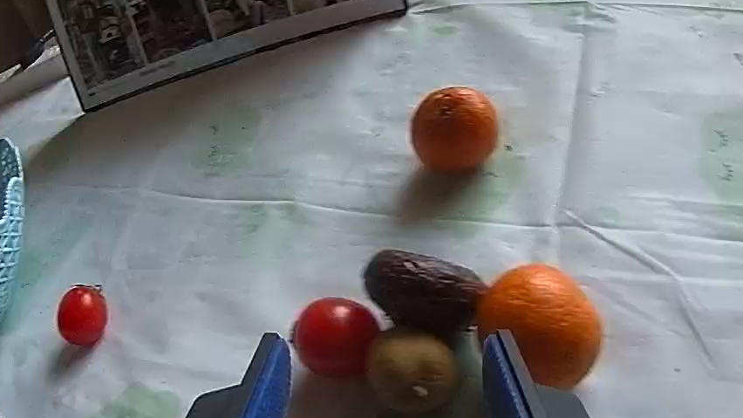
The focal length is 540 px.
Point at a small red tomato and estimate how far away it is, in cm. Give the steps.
Pixel: (336, 332)
Opposite edges: (317, 374), (349, 300)
Apparent size = sqrt((349 - 317)**2 + (374 - 300)**2) = 81 px
Actual size ~ 2.7 cm
Depth = focal length * actual size / apparent size = 540 * 2.7 / 81 = 18.0 cm
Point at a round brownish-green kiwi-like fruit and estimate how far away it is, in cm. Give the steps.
Pixel: (413, 371)
Opposite edges: (367, 361), (459, 383)
Apparent size = sqrt((459 - 367)**2 + (383 - 361)**2) = 95 px
Actual size ~ 2.8 cm
Depth = focal length * actual size / apparent size = 540 * 2.8 / 95 = 15.9 cm
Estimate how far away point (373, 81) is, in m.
0.307
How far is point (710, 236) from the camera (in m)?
0.174
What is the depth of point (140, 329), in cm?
21.9
